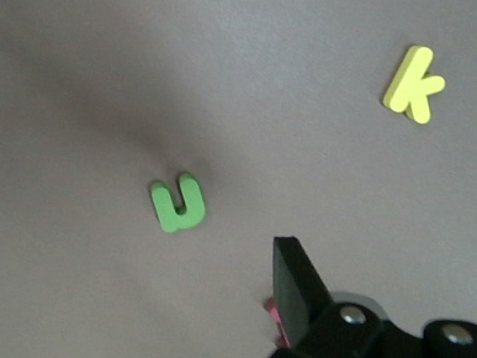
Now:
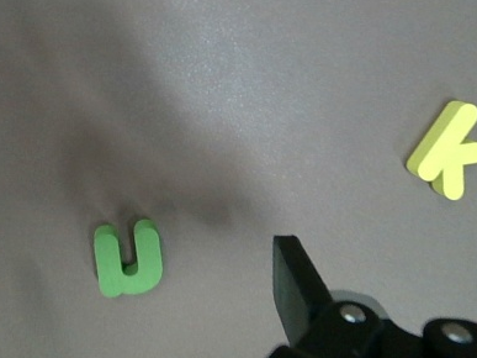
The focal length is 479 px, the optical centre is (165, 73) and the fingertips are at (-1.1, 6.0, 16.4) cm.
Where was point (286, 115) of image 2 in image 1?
[280, 78]
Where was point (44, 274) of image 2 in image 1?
[120, 222]
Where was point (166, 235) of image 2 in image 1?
[204, 182]
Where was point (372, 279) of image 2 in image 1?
[371, 193]
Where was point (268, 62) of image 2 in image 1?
[259, 40]
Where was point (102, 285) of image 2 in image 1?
[163, 224]
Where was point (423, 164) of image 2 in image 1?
[393, 100]
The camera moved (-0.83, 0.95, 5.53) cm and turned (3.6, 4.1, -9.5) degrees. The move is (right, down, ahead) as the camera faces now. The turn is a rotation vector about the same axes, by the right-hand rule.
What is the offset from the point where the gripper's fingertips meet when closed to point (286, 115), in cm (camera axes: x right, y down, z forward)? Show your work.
Same point in image 1: (280, 78)
Lens distortion: small
Corrected for the turn = (280, 78) rotated by (-3.6, -4.1, 9.5) degrees = (240, 124)
Shift in x = 240 - 286 = -46 px
Pixels from centre = 240 - 165 = 75 px
Depth = (focal length * move right - pixels from centre * move ahead) / shift = (479 * (-0.83) - 75 * 5.53) / (-46) = (-397.57 - 414.75) / (-46) = -812.32 / (-46) = 17.7 cm
Right of the camera = (x - centre x) * depth / focal length = (286 - 165) * 17.7 / 479 = 4.5 cm
Down from the camera = (y - centre y) * depth / focal length = (115 - 73) * 17.7 / 479 = 1.6 cm
From the fingertips = (right, down, depth) - fingertips = (4.5, 1.6, 17.7) - (-1.1, 6.0, 16.4) = (5.6, -4.4, 1.3) cm
Between the fingers? no
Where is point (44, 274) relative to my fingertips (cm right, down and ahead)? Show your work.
Same point in image 1: (120, 222)
Lens distortion: small
Corrected for the turn = (120, 222) rotated by (-3.6, -4.1, 9.5) degrees = (56, 245)
Shift in y = 245 - 274 = -29 px
Pixels from centre = 245 - 73 = 172 px
Depth = (focal length * move down - pixels from centre * move ahead) / shift = (479 * 0.95 - 172 * 5.53) / (-29) = (455.05 - 951.16) / (-29) = -496.11 / (-29) = 17.1 cm
Right of the camera = (x - centre x) * depth / focal length = (44 - 165) * 17.1 / 479 = -4.3 cm
Down from the camera = (y - centre y) * depth / focal length = (274 - 73) * 17.1 / 479 = 7.2 cm
From the fingertips = (right, down, depth) - fingertips = (-4.3, 7.2, 17.1) - (-1.1, 6.0, 16.4) = (-3.2, 1.2, 0.7) cm
Between the fingers? maybe
